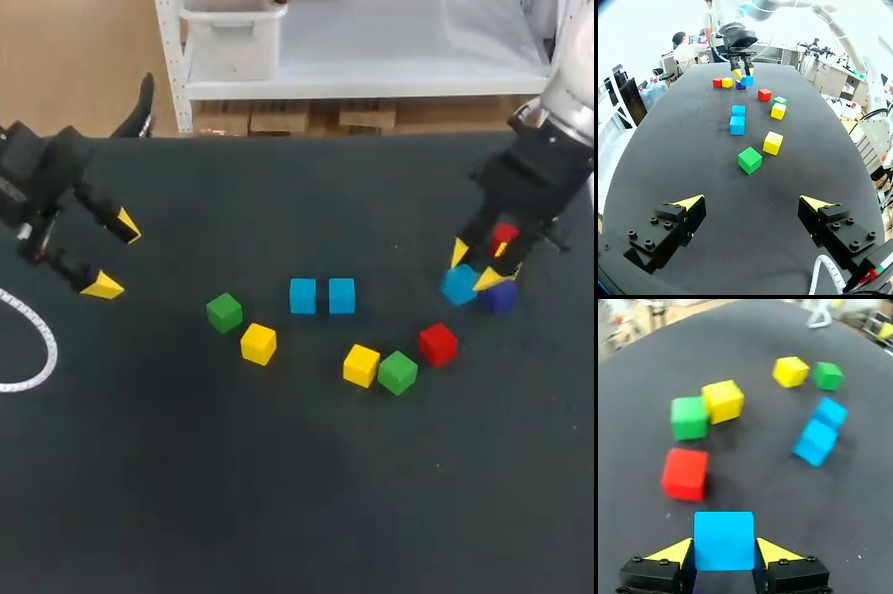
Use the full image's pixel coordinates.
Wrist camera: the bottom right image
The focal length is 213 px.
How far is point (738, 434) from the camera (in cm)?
21.6
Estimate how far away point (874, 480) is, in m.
0.203
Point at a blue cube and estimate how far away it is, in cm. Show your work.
Location: (725, 540)
Endpoints: (693, 541), (755, 541)
Apparent span = 755 - 693 = 62 px
Actual span ≈ 3.0 cm
Distance from the camera = focal length * actual span / apparent span = 213 * 3.0 / 62 = 10.3 cm
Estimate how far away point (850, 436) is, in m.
0.232
